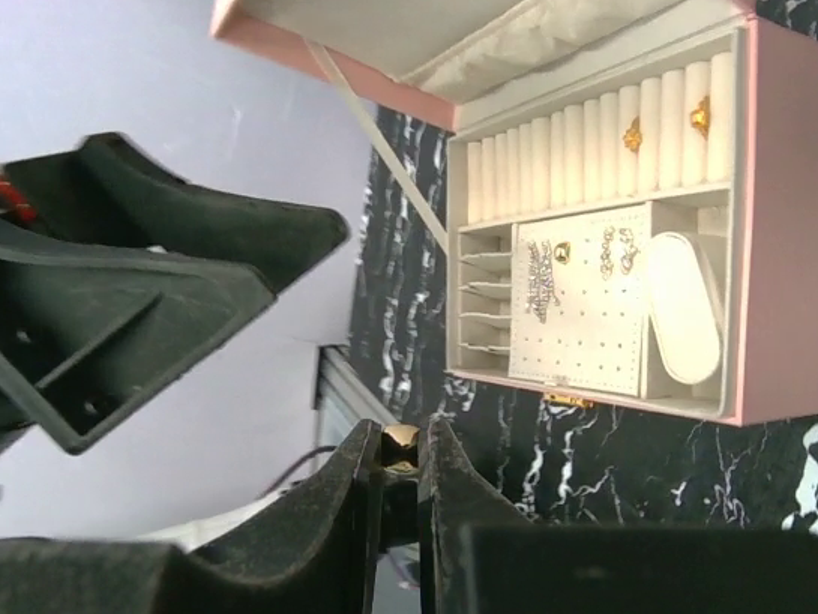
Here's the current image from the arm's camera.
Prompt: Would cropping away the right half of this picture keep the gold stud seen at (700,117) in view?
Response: No

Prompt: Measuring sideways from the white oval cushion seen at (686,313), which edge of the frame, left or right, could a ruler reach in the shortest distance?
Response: Right

